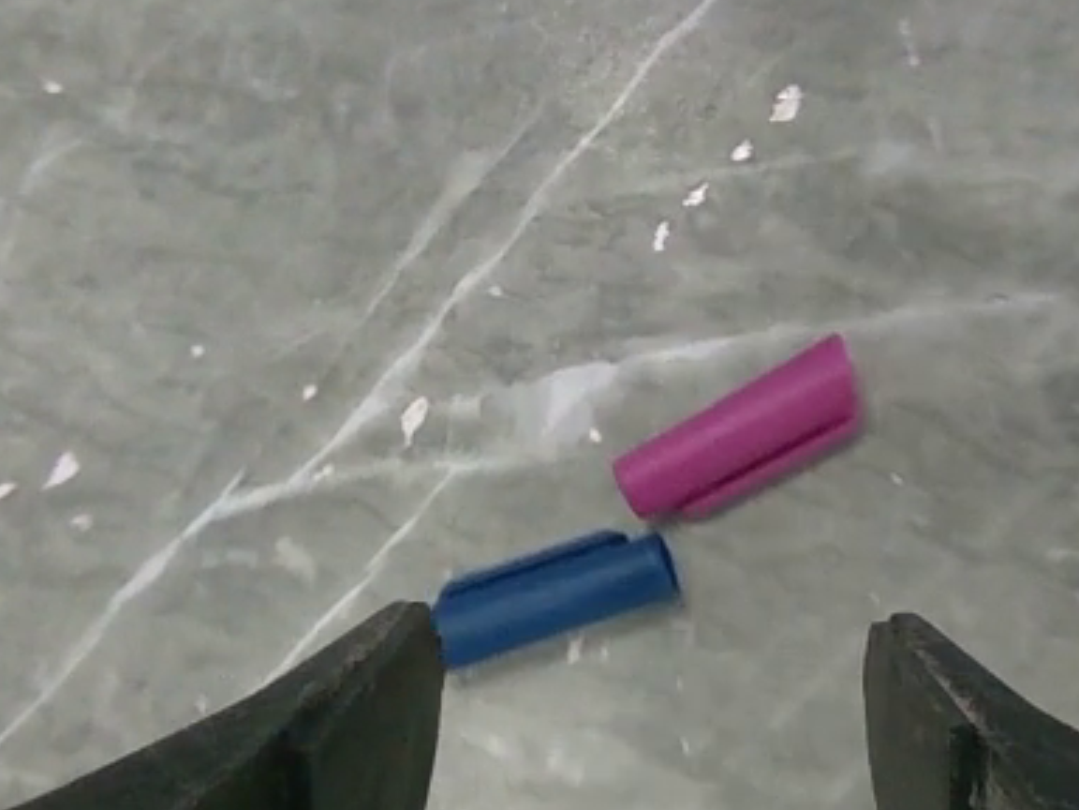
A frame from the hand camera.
### If the image were flipped so that left becomes right, which side of the magenta cap near (779, 423) would the blue cap near (599, 577) be on, left or right?
Right

### In top-left-origin pixel coordinates, is the y of the magenta cap near (779, 423) minus the y of the blue cap near (599, 577) negative or positive?
Negative

### If the arm picks up objects in order from the right of the image to the left, which does it grab first, the magenta cap near (779, 423) or the blue cap near (599, 577)?
The magenta cap

